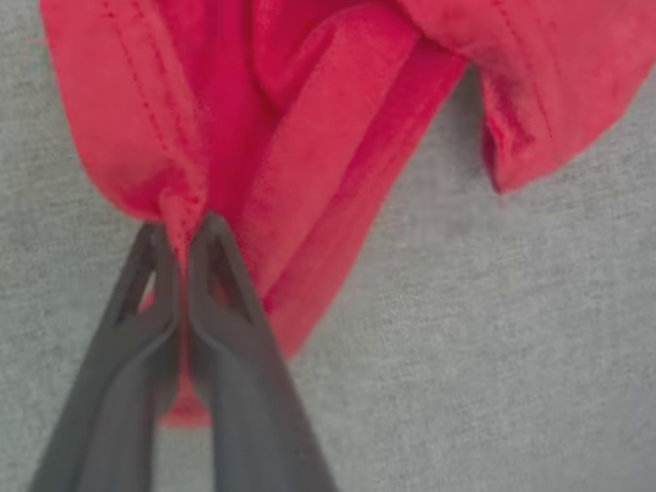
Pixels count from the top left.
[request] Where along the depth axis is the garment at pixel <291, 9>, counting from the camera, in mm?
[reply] Looks like 136 millimeters.
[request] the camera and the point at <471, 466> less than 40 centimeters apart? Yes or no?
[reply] Yes
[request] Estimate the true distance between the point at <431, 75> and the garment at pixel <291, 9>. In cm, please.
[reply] My estimate is 4 centimeters.
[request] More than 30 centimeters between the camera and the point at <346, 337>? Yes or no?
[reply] No
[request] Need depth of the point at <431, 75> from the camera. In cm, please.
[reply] About 14 centimeters from the camera.
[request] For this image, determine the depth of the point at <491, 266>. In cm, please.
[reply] That's 18 centimeters.
